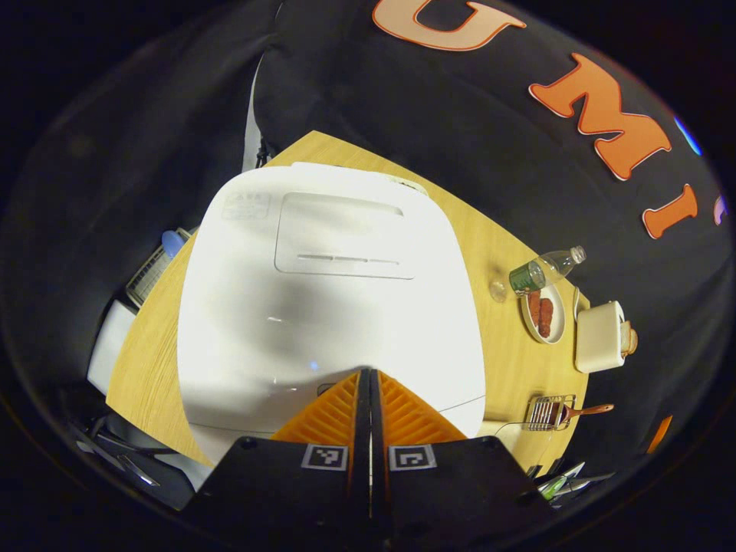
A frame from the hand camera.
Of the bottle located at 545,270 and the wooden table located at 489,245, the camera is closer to the bottle.
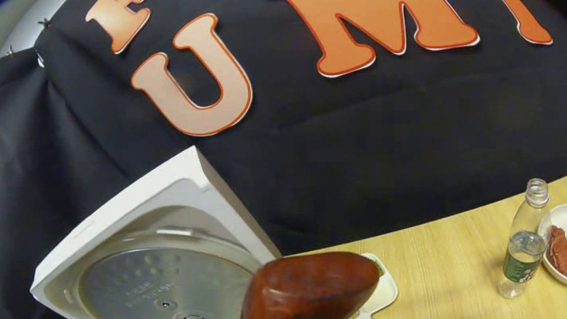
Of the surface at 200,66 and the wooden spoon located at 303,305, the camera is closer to the wooden spoon located at 303,305.
